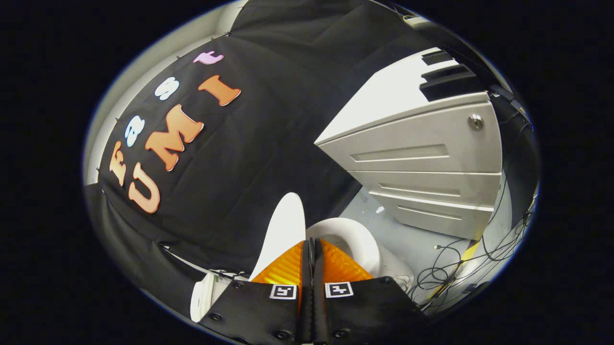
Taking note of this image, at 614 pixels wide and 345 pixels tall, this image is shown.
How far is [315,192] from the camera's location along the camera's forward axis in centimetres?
107.2

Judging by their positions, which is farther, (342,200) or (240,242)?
(342,200)

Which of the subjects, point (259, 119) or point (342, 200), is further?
point (342, 200)

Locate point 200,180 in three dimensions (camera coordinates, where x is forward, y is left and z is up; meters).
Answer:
(0.763, 0.656, -0.010)

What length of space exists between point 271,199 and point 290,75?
3.205 feet

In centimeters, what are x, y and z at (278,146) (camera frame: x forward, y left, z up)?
(91.9, 19.6, 22.6)

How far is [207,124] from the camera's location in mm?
730

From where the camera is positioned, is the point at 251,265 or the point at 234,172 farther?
the point at 251,265

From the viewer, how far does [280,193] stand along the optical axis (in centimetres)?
97.5

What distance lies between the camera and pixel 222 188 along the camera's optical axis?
82.7cm

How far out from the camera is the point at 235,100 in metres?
0.771

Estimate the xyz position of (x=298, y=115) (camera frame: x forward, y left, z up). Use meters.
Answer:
(0.932, 0.085, 0.465)

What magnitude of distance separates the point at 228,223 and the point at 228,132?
2.128 feet

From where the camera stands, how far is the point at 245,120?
0.817 m

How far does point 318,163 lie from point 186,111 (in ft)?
3.194

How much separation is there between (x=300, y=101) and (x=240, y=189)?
74.7cm

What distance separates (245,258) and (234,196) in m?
0.609

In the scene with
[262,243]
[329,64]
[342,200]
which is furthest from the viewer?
[342,200]

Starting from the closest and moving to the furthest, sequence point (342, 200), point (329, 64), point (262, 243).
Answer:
point (329, 64)
point (262, 243)
point (342, 200)

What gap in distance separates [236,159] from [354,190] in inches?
34.59

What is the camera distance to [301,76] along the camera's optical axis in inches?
34.66

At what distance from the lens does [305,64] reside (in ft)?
2.715

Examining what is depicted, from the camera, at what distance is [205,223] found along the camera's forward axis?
2.645 ft
